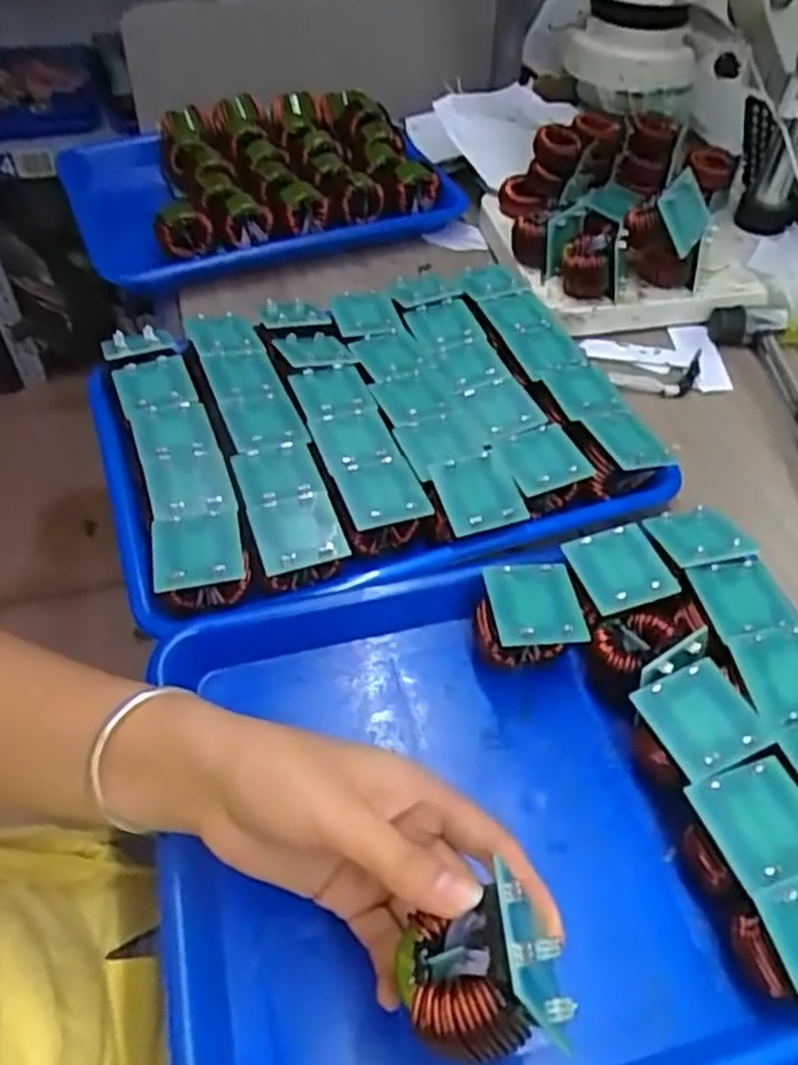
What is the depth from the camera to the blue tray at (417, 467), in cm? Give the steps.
Edges: (124, 588), (670, 456)
Actual size parallel to the image plane ≈ 35.5 cm
Size in pixels = √((670 - 124)² + (588 - 456)²) = 562 px
Focal length ≈ 780 px
Depth = focal length × actual size / size in pixels = 780 × 35.5 / 562 = 49.3 cm
